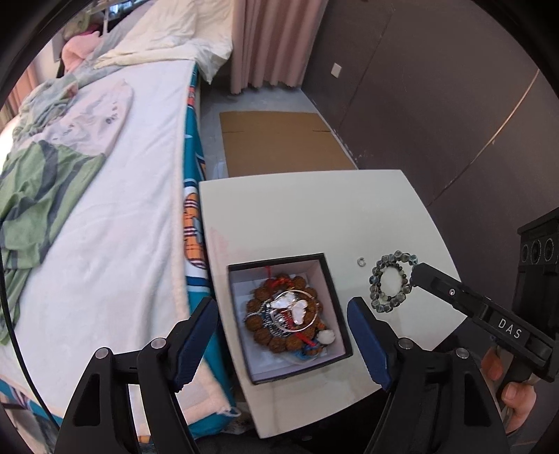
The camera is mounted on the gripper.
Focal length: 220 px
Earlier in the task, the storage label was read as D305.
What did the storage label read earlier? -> D305
What depth does the camera see the black-rimmed box at pixel (327, 295) at? -> 22.5 cm
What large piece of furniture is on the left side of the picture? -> A bed
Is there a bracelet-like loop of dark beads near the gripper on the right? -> Yes
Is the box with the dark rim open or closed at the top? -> Open
